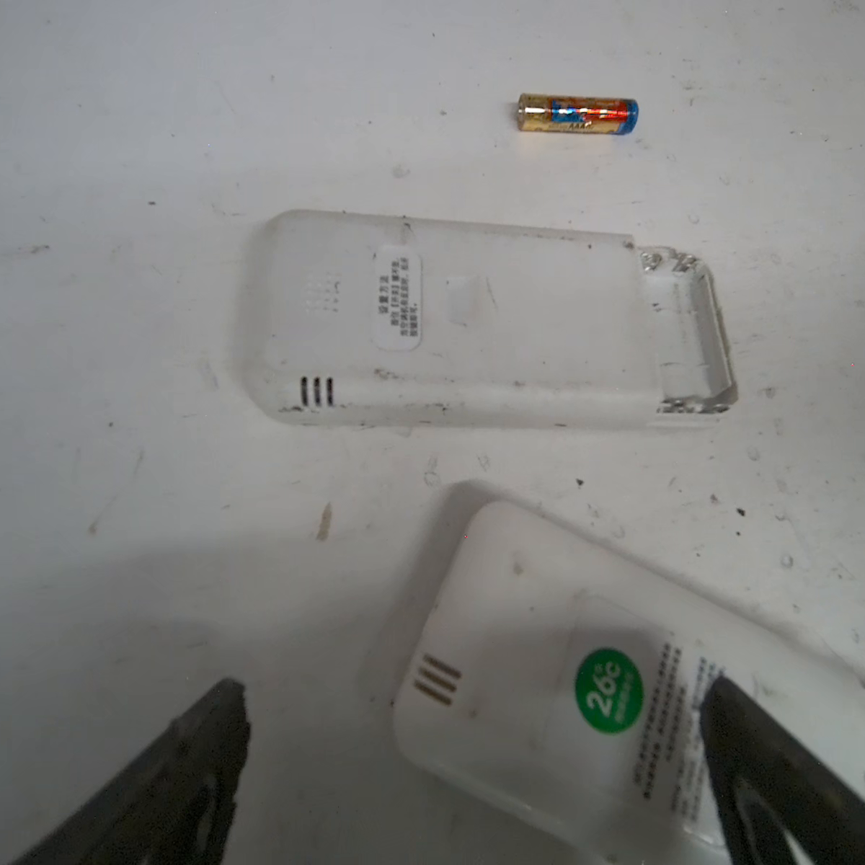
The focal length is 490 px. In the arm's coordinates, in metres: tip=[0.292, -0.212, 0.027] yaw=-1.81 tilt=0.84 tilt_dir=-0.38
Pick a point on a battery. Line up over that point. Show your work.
Battery: pixel (543, 112)
Where the gripper would land: (464, 700)
Gap right in the picture ≈ 0.028 m
Gap up in the picture ≈ 0.163 m
Picture right, in the arm's axes = (cos(yaw), sin(yaw)) = (cos(-1.81), sin(-1.81)) = (-0.237, -0.972)
Picture up, in the arm's axes = (-sin(yaw), cos(yaw)) = (0.972, -0.237)
Move = gap right · picture right + gap up · picture up = 0.028 · (-0.237, -0.972) + 0.163 · (0.972, -0.237) = (0.152, -0.066) m
Goal = tip + move = (0.292, -0.212) + (0.152, -0.066) = (0.444, -0.278) m
Distance to move = √(0.152² + (-0.066)²) = 0.166 m
Lined up before the move (within 0.02 m)? 0.166 ≥ 0.02, so no
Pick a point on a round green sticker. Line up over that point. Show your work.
Round green sticker: pixel (605, 680)
Where the gripper would land: (464, 700)
Gap right in the picture ≈ 0.029 m
Gap up in the picture ≈ 0.002 m
Picture right, in the arm's axes = (cos(yaw), sin(yaw)) = (cos(-1.81), sin(-1.81)) = (-0.237, -0.972)
Picture up, in the arm's axes = (-sin(yaw), cos(yaw)) = (0.972, -0.237)
Move = gap right · picture right + gap up · picture up = 0.029 · (-0.237, -0.972) + 0.002 · (0.972, -0.237) = (-0.005, -0.029) m
Goal = tip + move = (0.292, -0.212) + (-0.005, -0.029) = (0.287, -0.241) m
Distance to move = √((-0.005)² + (-0.029)²) = 0.029 m
Lined up before the move (within 0.02 m)? 0.029 ≥ 0.02, so no
